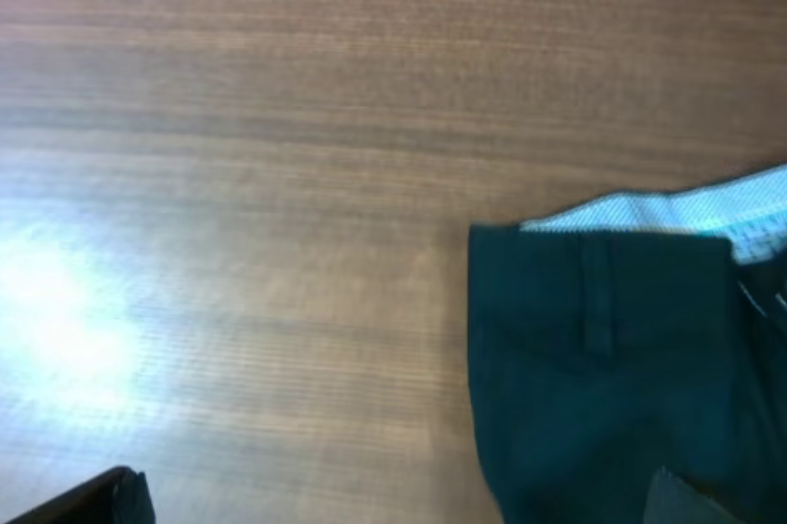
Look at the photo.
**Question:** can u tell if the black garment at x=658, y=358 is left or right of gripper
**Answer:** right

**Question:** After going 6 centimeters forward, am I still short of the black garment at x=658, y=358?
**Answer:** yes

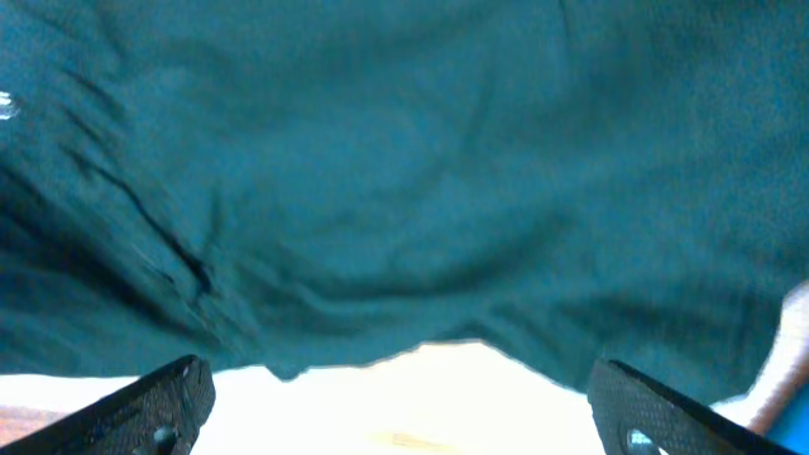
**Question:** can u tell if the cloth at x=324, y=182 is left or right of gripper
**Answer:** left

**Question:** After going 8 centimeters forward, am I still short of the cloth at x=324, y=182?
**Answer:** yes

